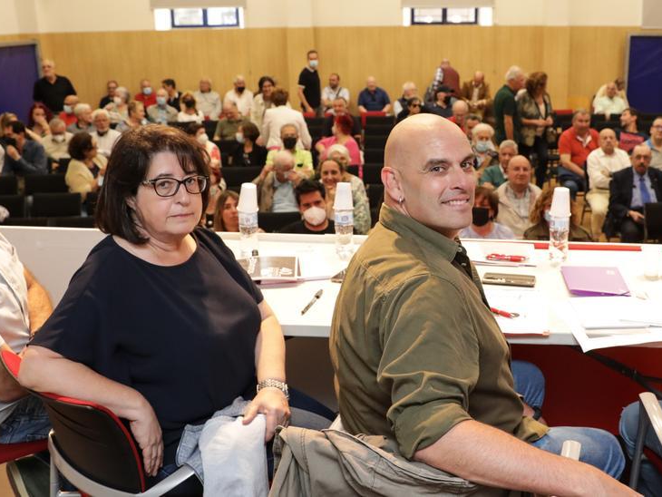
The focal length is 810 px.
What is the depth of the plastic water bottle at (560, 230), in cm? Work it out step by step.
Opposite edges: (559, 186), (559, 265)
Physical size ≈ 32.0 cm
Size in the image = 265 − 186 = 79 px
Distance = focal length × physical size / size in the image = 810 × 32.0 / 79 = 328.1 cm
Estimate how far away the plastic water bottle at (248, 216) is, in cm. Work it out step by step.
Opposite edges: (247, 182), (249, 259)
Physical size ≈ 33.0 cm
Size in the image = √((249 − 247)² + (259 − 182)²) = 77 px
Distance = focal length × physical size / size in the image = 810 × 33.0 / 77 = 347.1 cm
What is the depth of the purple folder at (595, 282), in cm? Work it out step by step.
Opposite edges: (563, 281), (625, 281)
Physical size ≈ 22.6 cm
Size in the image = 625 − 563 = 62 px
Distance = focal length × physical size / size in the image = 810 × 22.6 / 62 = 295.3 cm
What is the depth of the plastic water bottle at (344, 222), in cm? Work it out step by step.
Opposite edges: (343, 182), (343, 261)
Physical size ≈ 32.6 cm
Size in the image = 261 − 182 = 79 px
Distance = focal length × physical size / size in the image = 810 × 32.6 / 79 = 334.3 cm
